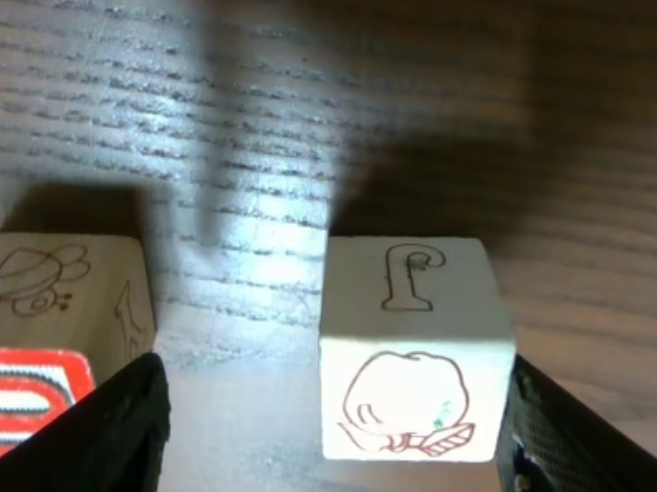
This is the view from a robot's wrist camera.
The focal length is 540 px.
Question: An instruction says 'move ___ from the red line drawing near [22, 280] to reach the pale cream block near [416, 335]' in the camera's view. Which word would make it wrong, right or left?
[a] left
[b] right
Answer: a

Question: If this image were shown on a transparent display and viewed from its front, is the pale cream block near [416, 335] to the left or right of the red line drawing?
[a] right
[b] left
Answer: a

